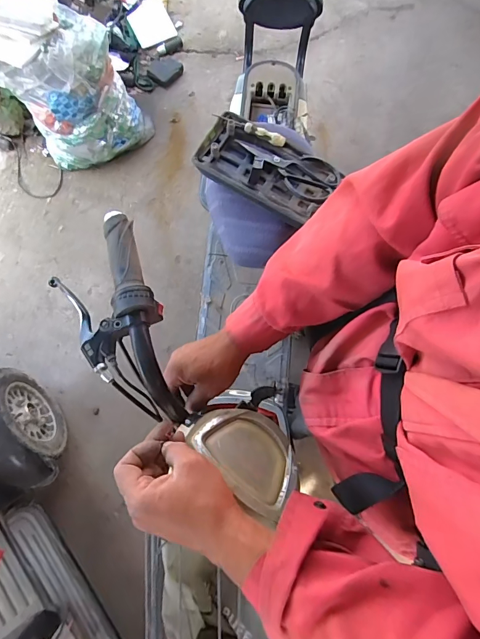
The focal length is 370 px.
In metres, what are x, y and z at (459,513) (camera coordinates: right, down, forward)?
(0.128, 0.111, 0.236)

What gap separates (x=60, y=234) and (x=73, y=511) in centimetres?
92.6

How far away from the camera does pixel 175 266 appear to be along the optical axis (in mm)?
1329

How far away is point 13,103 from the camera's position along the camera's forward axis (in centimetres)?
114.6

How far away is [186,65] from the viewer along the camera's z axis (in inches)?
48.60

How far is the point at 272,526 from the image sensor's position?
1.270 feet

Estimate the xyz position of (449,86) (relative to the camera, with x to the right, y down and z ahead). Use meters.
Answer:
(0.708, -0.798, 1.213)

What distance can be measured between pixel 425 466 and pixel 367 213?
22.6 centimetres

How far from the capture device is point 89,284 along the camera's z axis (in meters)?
1.275

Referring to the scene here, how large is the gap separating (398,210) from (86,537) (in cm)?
136.2

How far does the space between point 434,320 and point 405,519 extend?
258 mm

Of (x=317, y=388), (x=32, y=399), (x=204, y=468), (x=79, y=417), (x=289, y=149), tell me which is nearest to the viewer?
(x=204, y=468)

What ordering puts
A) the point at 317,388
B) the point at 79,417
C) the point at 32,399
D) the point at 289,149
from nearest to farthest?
the point at 317,388
the point at 289,149
the point at 32,399
the point at 79,417

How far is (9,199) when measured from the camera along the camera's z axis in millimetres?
1261

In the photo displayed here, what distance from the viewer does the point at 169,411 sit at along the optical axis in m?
0.443

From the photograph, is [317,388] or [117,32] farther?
[117,32]

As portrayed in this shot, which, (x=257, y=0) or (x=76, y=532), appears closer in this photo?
(x=257, y=0)

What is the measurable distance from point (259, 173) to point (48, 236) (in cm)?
97.7

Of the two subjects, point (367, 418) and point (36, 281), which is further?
point (36, 281)

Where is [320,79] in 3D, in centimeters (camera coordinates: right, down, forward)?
(29.2, -88.2, 128.3)

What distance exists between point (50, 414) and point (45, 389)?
0.385ft

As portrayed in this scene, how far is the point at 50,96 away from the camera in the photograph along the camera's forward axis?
0.992 meters

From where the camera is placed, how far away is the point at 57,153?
120.8 centimetres
